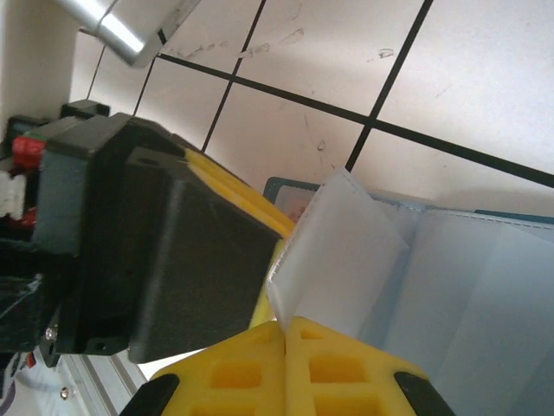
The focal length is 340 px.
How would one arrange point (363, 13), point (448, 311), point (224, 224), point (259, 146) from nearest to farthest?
point (224, 224), point (448, 311), point (363, 13), point (259, 146)

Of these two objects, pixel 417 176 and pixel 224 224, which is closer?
pixel 224 224

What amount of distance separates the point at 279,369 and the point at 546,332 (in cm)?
8.6

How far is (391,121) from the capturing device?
144mm

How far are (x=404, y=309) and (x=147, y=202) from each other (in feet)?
0.312

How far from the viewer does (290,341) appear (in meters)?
0.076

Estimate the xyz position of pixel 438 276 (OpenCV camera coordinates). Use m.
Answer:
(0.056, 0.022, 0.119)

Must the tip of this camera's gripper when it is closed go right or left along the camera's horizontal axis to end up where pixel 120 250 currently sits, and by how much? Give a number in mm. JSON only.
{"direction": "left", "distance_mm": 44}

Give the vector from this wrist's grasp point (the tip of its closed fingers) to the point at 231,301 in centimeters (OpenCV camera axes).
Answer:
(-1.6, -0.8, 0.9)

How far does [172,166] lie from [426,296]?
95mm

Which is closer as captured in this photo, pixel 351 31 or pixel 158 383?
pixel 158 383

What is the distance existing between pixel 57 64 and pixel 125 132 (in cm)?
2.5

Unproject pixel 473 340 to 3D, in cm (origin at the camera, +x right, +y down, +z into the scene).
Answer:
(6.3, 4.1, 10.9)

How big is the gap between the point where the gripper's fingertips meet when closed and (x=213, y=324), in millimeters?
24

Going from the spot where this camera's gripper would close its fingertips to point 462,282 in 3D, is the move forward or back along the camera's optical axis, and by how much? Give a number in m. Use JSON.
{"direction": "forward", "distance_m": 0.020}

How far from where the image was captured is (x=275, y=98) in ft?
0.609

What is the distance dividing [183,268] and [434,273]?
0.279 feet

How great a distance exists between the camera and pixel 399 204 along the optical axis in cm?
13.6

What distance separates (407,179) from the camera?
0.137 meters

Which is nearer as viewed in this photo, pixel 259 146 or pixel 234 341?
pixel 234 341

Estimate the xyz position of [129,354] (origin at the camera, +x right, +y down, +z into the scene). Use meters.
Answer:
(-0.044, 0.043, 0.102)

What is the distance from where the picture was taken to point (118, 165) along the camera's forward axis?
90mm

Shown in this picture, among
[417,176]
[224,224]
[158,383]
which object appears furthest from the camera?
[417,176]

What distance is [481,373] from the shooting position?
0.350 feet

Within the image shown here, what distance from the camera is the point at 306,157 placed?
0.551 ft

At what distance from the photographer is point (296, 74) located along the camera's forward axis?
0.586ft

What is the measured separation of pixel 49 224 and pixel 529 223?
0.134 metres
